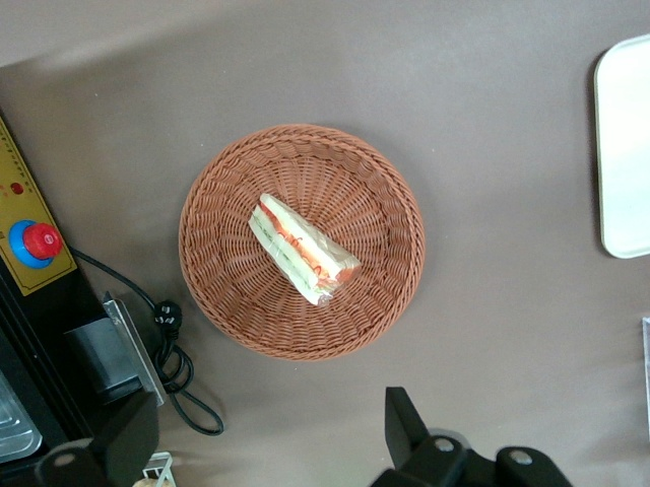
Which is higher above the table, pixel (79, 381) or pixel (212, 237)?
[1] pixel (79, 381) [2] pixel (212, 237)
[1] pixel (79, 381)

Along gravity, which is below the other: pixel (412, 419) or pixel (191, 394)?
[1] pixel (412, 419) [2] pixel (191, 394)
[2] pixel (191, 394)

